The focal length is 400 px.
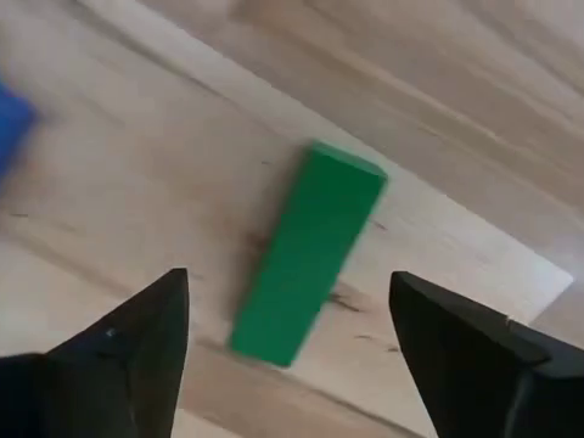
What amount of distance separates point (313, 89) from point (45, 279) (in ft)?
0.39

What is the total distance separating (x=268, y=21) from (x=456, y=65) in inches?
2.17

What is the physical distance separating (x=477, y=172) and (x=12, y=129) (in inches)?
5.58

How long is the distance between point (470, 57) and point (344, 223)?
0.06 meters

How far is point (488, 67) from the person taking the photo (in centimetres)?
11.6

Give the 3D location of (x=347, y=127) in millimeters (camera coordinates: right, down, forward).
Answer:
(17, -28, 122)

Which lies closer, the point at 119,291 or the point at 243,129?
the point at 243,129

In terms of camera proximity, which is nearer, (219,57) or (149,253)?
(219,57)

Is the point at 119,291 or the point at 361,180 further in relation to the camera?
the point at 119,291

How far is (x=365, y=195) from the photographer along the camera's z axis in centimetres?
11.7

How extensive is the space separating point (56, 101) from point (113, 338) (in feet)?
0.29

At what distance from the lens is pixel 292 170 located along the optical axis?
0.416ft

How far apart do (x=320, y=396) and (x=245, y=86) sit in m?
0.12

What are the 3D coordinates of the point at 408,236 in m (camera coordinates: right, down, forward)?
(0.039, 0.006, 0.136)

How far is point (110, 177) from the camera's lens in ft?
0.42

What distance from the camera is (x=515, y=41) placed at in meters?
0.11

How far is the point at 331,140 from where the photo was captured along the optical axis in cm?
12.3

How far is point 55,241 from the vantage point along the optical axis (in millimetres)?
136

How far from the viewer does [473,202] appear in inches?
5.15

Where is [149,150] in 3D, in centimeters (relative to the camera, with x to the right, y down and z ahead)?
(-4.6, -2.2, 12.4)

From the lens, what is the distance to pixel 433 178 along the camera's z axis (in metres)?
0.13
